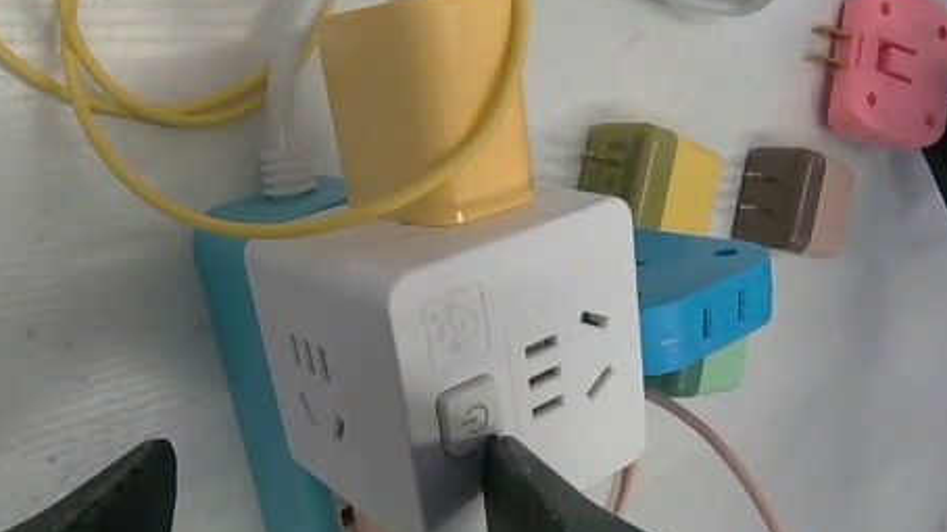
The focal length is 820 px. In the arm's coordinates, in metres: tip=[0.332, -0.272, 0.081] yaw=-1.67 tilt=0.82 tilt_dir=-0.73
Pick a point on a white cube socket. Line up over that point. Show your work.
White cube socket: pixel (418, 341)
Where the gripper would land: (287, 424)
Offset right in the image ≈ 0.007 m
Offset up in the image ≈ 0.024 m
Image right, in the arm's axes = (cos(yaw), sin(yaw)) = (cos(-1.67), sin(-1.67)) = (-0.099, -0.995)
Image up, in the arm's axes = (-sin(yaw), cos(yaw)) = (0.995, -0.099)
Move = offset right × image right + offset up × image up = 0.007 × (-0.099, -0.995) + 0.024 × (0.995, -0.099) = (0.023, -0.009) m
Target = tip + move = (0.332, -0.272) + (0.023, -0.009) = (0.355, -0.281) m
Length of the move = √(0.023² + (-0.009)²) = 0.025 m
Lined up before moving (within 0.02 m)? 0.025 ≥ 0.02, so no
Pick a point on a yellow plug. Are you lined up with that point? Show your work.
Yellow plug: pixel (409, 63)
Where the gripper would land: (287, 424)
Offset right in the image ≈ 0.014 m
Offset up in the image ≈ 0.069 m
Image right, in the arm's axes = (cos(yaw), sin(yaw)) = (cos(-1.67), sin(-1.67)) = (-0.099, -0.995)
Image up, in the arm's axes = (-sin(yaw), cos(yaw)) = (0.995, -0.099)
Move = offset right × image right + offset up × image up = 0.014 × (-0.099, -0.995) + 0.069 × (0.995, -0.099) = (0.067, -0.021) m
Target = tip + move = (0.332, -0.272) + (0.067, -0.021) = (0.399, -0.293) m
Length of the move = √(0.067² + (-0.021)²) = 0.070 m
Lined up (within 0.02 m)? 0.070 ≥ 0.02, so no
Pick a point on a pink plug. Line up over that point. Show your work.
Pink plug: pixel (895, 38)
Where the gripper would land: (287, 424)
Offset right in the image ≈ 0.321 m
Offset up in the image ≈ 0.102 m
Image right, in the arm's axes = (cos(yaw), sin(yaw)) = (cos(-1.67), sin(-1.67)) = (-0.099, -0.995)
Image up, in the arm's axes = (-sin(yaw), cos(yaw)) = (0.995, -0.099)
Move = offset right × image right + offset up × image up = 0.321 × (-0.099, -0.995) + 0.102 × (0.995, -0.099) = (0.070, -0.329) m
Target = tip + move = (0.332, -0.272) + (0.070, -0.329) = (0.402, -0.601) m
Length of the move = √(0.070² + (-0.329)²) = 0.336 m
Lined up before moving (within 0.02 m)? 0.336 ≥ 0.02, so no
